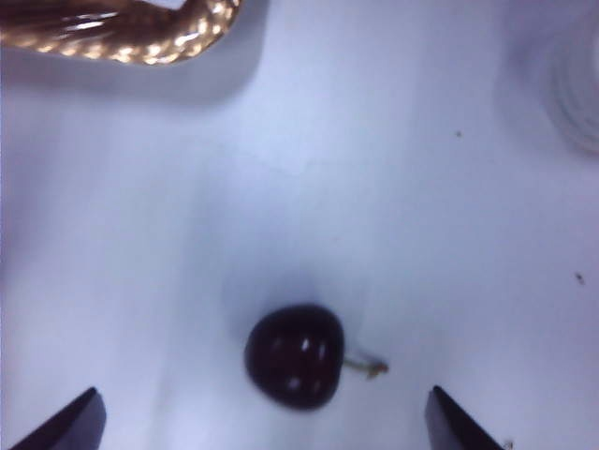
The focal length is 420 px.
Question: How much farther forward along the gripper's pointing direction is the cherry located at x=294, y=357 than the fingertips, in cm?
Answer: 1.7 centimetres

